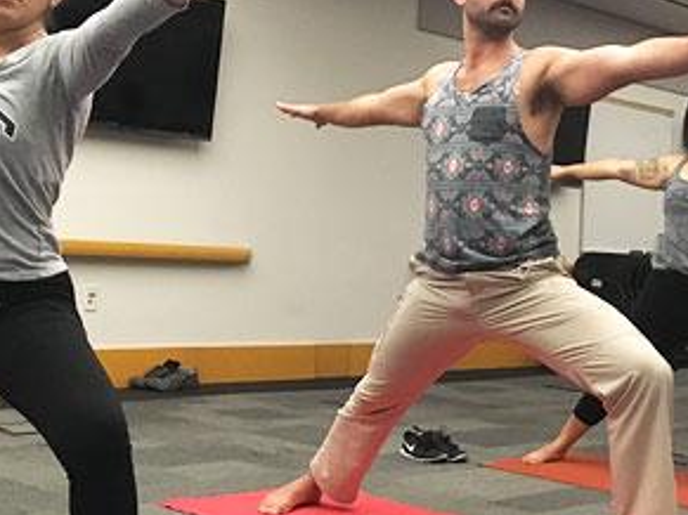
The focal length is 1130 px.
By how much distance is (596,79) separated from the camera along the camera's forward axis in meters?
2.51

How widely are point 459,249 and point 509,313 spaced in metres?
0.20

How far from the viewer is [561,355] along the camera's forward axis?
267 centimetres

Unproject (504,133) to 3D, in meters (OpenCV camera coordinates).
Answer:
(0.39, -0.30, 2.71)

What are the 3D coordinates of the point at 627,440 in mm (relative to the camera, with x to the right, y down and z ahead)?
(643, 415, 2548)

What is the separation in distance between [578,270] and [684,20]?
2311mm

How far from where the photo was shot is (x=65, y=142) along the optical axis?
2106 mm

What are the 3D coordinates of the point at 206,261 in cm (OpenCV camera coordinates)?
(-75, 2, 623)

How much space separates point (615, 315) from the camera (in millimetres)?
2666

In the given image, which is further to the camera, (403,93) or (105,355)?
(105,355)

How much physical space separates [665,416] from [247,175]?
13.7ft

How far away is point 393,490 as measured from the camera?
12.7 feet

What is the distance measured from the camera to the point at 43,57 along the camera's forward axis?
2030 mm

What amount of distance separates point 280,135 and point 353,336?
1.35 metres

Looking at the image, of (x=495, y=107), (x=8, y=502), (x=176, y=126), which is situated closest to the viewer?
(x=495, y=107)

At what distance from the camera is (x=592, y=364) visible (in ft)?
8.50

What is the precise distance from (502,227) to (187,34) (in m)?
3.63

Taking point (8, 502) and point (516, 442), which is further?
point (516, 442)

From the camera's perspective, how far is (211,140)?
6259 mm

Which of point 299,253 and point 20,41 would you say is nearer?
point 20,41

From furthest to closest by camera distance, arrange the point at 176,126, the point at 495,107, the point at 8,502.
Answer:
the point at 176,126
the point at 8,502
the point at 495,107

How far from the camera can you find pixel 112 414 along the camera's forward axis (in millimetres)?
1891

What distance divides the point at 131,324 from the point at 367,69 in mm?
2209
